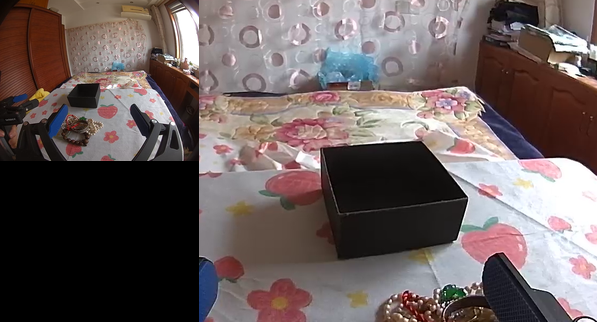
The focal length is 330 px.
Does the gap between the lens and the spot at (586, 305) exceed 20 centimetres? True or false?
Answer:
True
Give me the depth of the spot at (324, 212). Tell me briefly.
Answer:
About 36 centimetres from the camera.
farther from camera: the spot at (313, 35) or the floral blanket located at (329, 124)? Answer in a sentence.
Answer:
It would be the spot at (313, 35).
